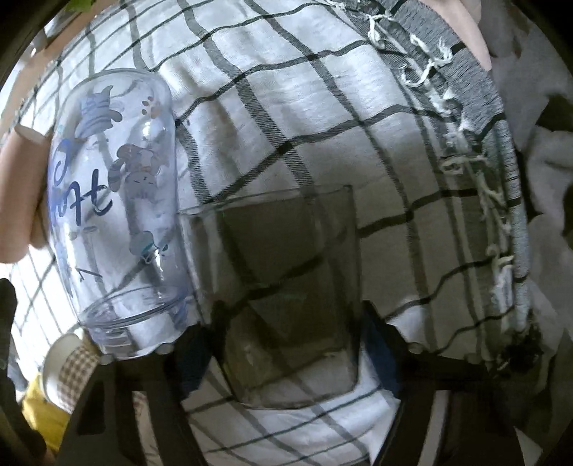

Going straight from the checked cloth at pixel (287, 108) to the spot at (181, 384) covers 14 cm.
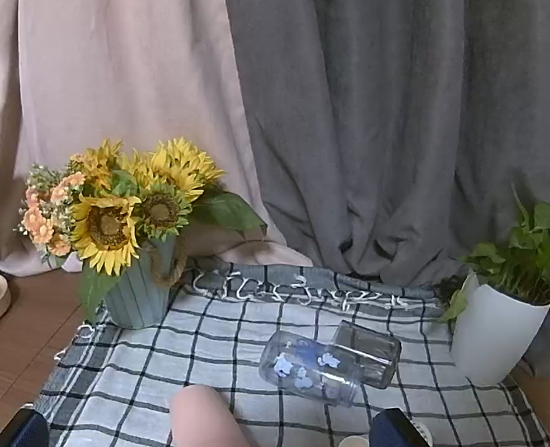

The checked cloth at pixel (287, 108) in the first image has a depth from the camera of 11 cm.
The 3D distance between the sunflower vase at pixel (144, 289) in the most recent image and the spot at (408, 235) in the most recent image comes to 41 cm.
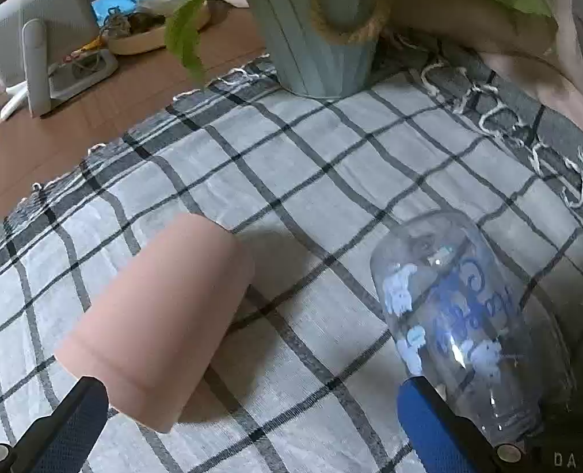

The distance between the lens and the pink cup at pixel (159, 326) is 15 cm.
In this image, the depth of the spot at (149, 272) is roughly 16 cm.
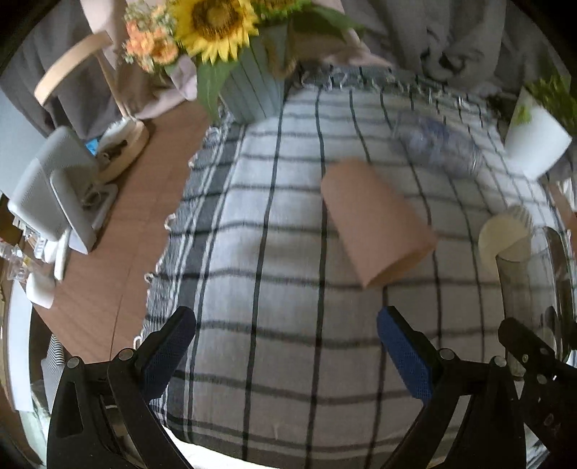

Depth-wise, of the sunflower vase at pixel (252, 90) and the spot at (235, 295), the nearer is the spot at (235, 295).
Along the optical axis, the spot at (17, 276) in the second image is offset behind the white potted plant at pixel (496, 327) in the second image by 20 cm.
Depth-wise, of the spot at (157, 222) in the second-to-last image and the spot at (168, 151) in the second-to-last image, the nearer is the spot at (157, 222) in the second-to-last image.
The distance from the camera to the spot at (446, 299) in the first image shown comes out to 13 cm.
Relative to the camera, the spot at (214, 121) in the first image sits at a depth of 11 cm.
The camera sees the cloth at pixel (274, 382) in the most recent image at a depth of 17 cm.
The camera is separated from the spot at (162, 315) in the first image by 12 cm.
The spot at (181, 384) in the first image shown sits 6 cm from the camera.
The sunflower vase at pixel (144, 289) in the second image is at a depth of 52 cm.
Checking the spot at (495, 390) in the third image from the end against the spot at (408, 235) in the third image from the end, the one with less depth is the spot at (495, 390) in the third image from the end.
